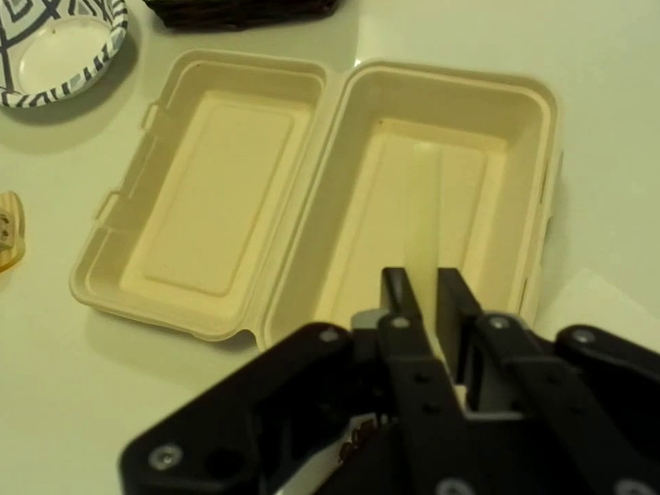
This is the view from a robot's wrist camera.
The point at column 231, row 354 sits 35.9 cm from the camera.
The estimated depth of the point at column 576, row 161 from the camera is 37.5 cm.
The image puts the point at column 552, row 62 at a depth of 40.7 cm.
The point at column 576, row 161 lies at a distance from the point at column 193, row 408 of about 36.1 cm.
Relative to the camera, the point at column 286, row 111 sits at a depth of 42.1 cm.
